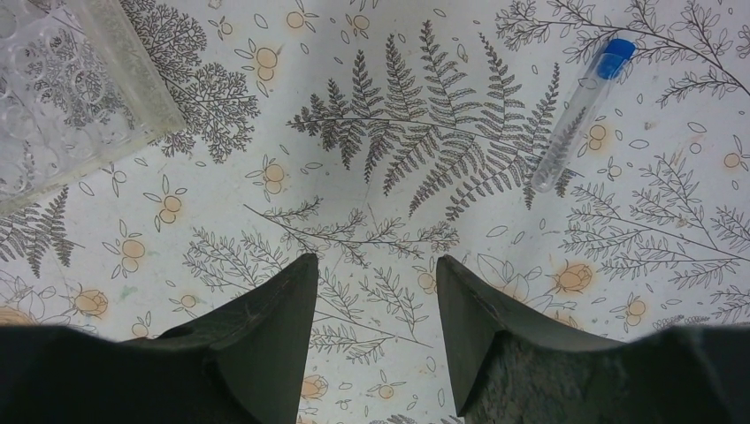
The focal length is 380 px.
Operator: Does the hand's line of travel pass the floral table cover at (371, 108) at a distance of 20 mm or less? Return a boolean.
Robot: True
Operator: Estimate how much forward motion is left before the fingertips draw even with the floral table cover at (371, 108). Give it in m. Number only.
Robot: 0.093
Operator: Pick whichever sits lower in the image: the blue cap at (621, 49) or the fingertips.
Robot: The fingertips
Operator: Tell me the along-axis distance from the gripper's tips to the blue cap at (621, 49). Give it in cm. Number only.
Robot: 10.2
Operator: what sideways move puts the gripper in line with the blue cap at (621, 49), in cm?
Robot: right 12.1
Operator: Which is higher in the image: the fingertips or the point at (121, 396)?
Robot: The fingertips
